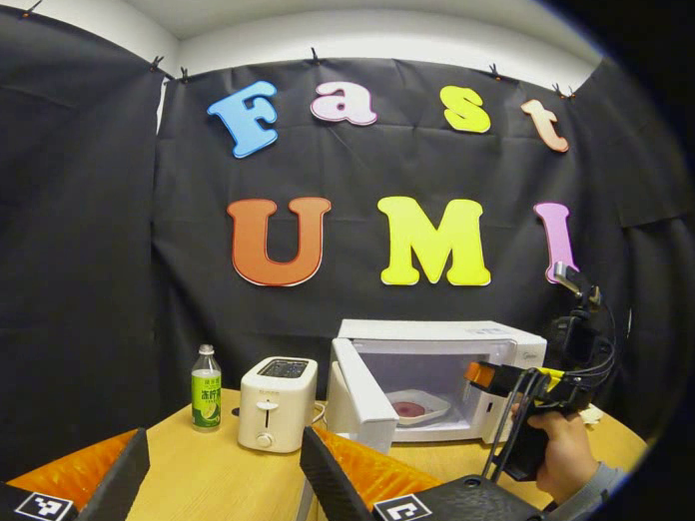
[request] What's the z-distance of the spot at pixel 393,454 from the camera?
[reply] 47.2 centimeters
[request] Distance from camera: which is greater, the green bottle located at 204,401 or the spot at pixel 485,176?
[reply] The spot at pixel 485,176
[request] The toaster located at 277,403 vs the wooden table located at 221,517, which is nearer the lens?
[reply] The wooden table
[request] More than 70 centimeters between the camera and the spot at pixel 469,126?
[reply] Yes
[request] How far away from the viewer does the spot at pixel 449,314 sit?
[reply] 86.9 centimeters
